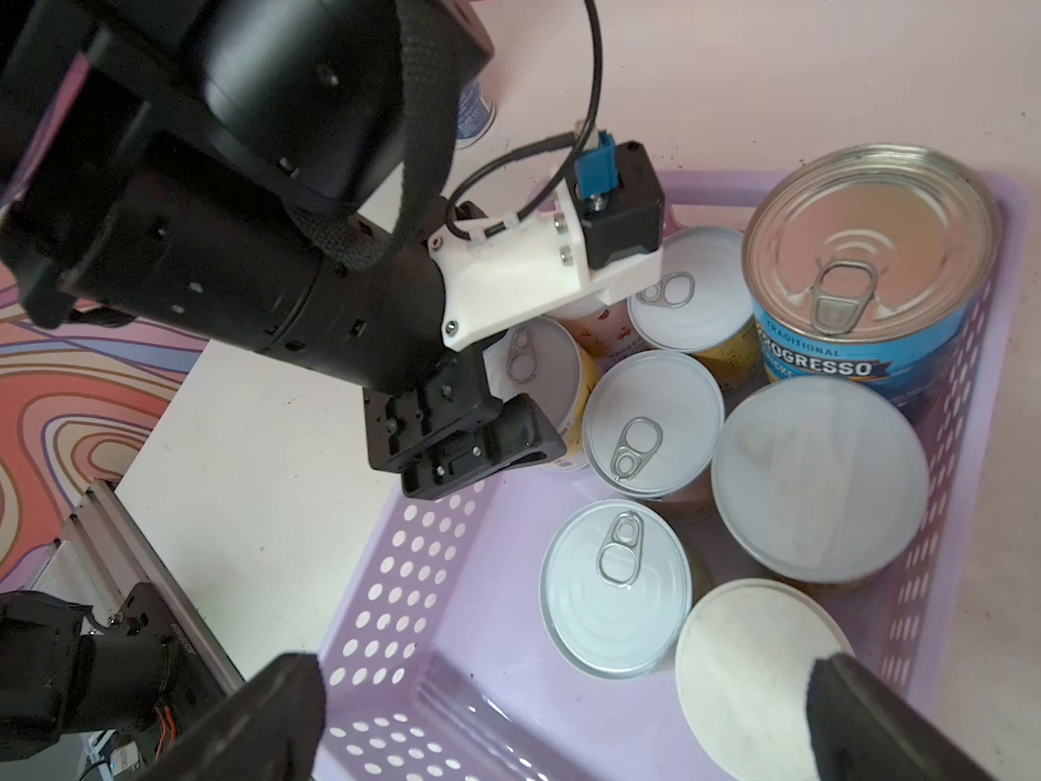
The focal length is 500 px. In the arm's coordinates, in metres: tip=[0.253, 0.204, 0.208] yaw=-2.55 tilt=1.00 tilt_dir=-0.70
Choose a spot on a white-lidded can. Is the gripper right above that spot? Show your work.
White-lidded can: pixel (759, 682)
Where the gripper would land: (700, 684)
Gap right in the image ≈ 0.022 m
Gap up in the image ≈ 0.001 m
Image right, in the arm's axes = (cos(yaw), sin(yaw)) = (cos(-2.55), sin(-2.55)) = (-0.830, -0.558)
Image up, in the arm's axes = (-sin(yaw), cos(yaw)) = (0.558, -0.830)
Move = gap right · image right + gap up · image up = 0.022 · (-0.830, -0.558) + 0.001 · (0.558, -0.830) = (-0.018, -0.013) m
Goal = tip + move = (0.253, 0.204) + (-0.018, -0.013) = (0.235, 0.191) m
Distance to move = √((-0.018)² + (-0.013)²) = 0.022 m
Lined up (within 0.02 m)? 0.022 ≥ 0.02, so no
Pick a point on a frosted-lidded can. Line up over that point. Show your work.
Frosted-lidded can: pixel (821, 478)
Where the gripper would land: (700, 684)
Gap right in the image ≈ 0.056 m
Gap up in the image ≈ 0.066 m
Image right, in the arm's axes = (cos(yaw), sin(yaw)) = (cos(-2.55), sin(-2.55)) = (-0.830, -0.558)
Image up, in the arm's axes = (-sin(yaw), cos(yaw)) = (0.558, -0.830)
Move = gap right · image right + gap up · image up = 0.056 · (-0.830, -0.558) + 0.066 · (0.558, -0.830) = (-0.010, -0.086) m
Goal = tip + move = (0.253, 0.204) + (-0.010, -0.086) = (0.243, 0.118) m
Distance to move = √((-0.010)² + (-0.086)²) = 0.087 m
Already lined up (within 0.02 m)? 0.087 ≥ 0.02, so no
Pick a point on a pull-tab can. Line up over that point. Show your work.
Pull-tab can: pixel (614, 587)
Where the gripper would land: (700, 684)
Gap right in the image ≈ -0.040 m
Gap up in the image ≈ 0.038 m
Image right, in the arm's axes = (cos(yaw), sin(yaw)) = (cos(-2.55), sin(-2.55)) = (-0.830, -0.558)
Image up, in the arm's axes = (-sin(yaw), cos(yaw)) = (0.558, -0.830)
Move = gap right · image right + gap up · image up = -0.040 · (-0.830, -0.558) + 0.038 · (0.558, -0.830) = (0.054, -0.009) m
Goal = tip + move = (0.253, 0.204) + (0.054, -0.009) = (0.307, 0.195) m
Distance to move = √(0.054² + (-0.009)²) = 0.055 m
Already lined up (within 0.02 m)? 0.055 ≥ 0.02, so no
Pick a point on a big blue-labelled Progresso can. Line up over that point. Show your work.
Big blue-labelled Progresso can: pixel (868, 260)
Where the gripper would land: (700, 684)
Gap right in the image ≈ 0.087 m
Gap up in the image ≈ 0.137 m
Image right, in the arm's axes = (cos(yaw), sin(yaw)) = (cos(-2.55), sin(-2.55)) = (-0.830, -0.558)
Image up, in the arm's axes = (-sin(yaw), cos(yaw)) = (0.558, -0.830)
Move = gap right · image right + gap up · image up = 0.087 · (-0.830, -0.558) + 0.137 · (0.558, -0.830) = (0.004, -0.162) m
Goal = tip + move = (0.253, 0.204) + (0.004, -0.162) = (0.257, 0.042) m
Distance to move = √(0.004² + (-0.162)²) = 0.162 m
Already lined up (within 0.02 m)? 0.162 ≥ 0.02, so no
